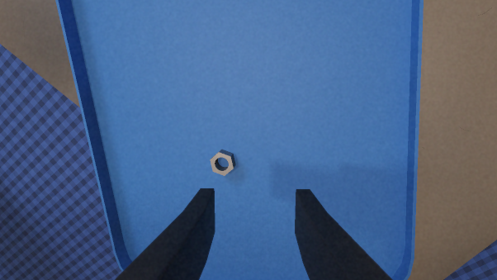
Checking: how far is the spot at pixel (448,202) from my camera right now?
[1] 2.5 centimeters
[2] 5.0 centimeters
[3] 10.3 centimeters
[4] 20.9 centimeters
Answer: 4
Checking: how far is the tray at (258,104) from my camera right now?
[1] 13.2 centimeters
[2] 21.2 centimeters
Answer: 2
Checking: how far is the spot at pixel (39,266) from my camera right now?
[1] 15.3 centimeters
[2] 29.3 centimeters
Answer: 2
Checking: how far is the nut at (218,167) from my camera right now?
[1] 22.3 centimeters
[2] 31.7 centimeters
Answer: 1
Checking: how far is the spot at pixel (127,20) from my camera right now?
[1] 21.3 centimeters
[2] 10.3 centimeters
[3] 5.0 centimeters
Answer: 1
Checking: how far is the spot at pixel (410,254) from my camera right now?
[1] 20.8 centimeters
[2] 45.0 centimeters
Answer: 1
